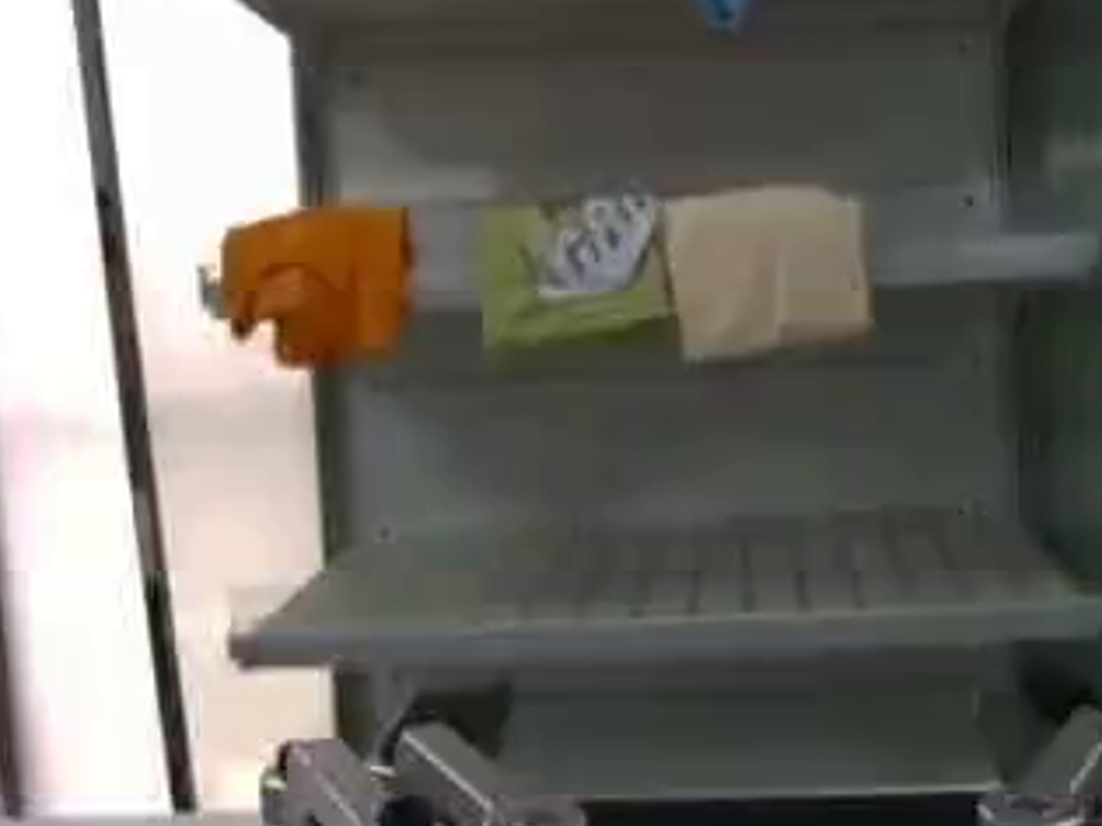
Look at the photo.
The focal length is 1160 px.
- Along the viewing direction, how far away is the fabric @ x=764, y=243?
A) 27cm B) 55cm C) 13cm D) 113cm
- D) 113cm
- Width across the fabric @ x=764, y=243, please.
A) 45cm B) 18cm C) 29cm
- B) 18cm
